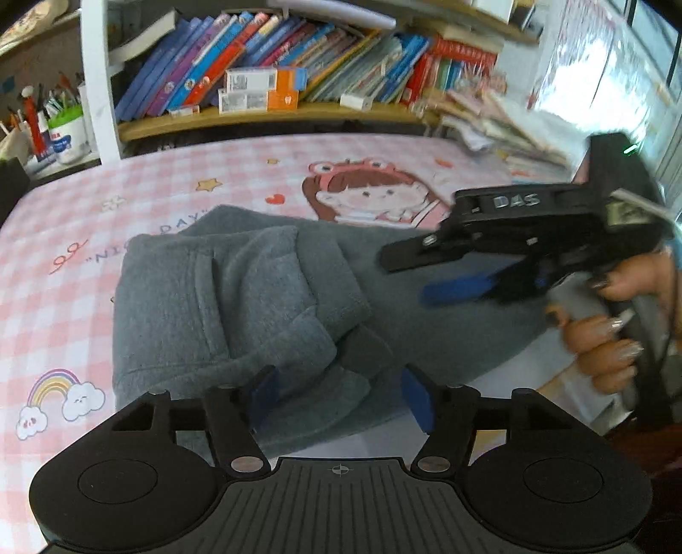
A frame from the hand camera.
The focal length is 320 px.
| the bookshelf at [284, 113] observed depth (centimetres) | 50 |
| nearest to cam (pixel [336, 102]|the grey fleece garment at [221, 298]) | grey fleece garment at [221, 298] |
| depth order pixel [480, 149] vs pixel [103, 148] - farther | pixel [480, 149] |
| pixel [535, 125] behind pixel [540, 442] (depth) (centimetres) | 52 |
